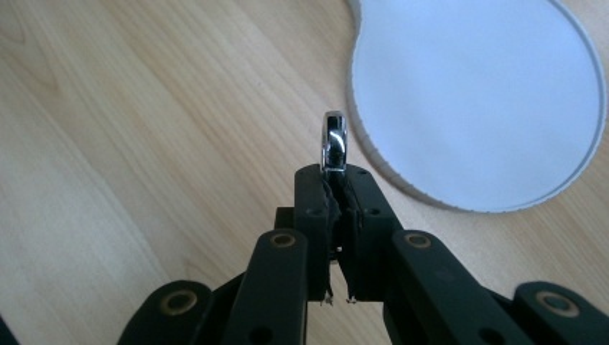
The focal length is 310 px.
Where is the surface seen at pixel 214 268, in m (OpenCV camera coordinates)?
(-0.054, 0.058, 0.190)

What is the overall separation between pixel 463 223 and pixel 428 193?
36 mm

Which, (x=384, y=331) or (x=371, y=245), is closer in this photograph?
(x=371, y=245)

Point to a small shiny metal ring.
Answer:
(333, 141)

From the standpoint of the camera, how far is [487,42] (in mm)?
209

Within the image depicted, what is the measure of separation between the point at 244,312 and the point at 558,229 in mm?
235

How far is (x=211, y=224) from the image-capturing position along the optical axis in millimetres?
194

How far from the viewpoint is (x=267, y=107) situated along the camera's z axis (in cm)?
20.6

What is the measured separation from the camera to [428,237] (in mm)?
73

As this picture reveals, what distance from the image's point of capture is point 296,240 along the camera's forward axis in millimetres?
73

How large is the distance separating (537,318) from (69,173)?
0.236 metres

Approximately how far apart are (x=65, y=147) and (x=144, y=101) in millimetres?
57

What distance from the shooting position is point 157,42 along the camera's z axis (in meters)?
0.209

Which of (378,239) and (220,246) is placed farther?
(220,246)

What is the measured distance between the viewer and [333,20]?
21.8cm

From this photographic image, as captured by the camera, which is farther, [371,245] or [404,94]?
[404,94]

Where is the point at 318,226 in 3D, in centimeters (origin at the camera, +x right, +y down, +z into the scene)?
(0.4, 1.4, 7.8)

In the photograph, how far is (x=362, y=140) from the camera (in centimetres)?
20.2
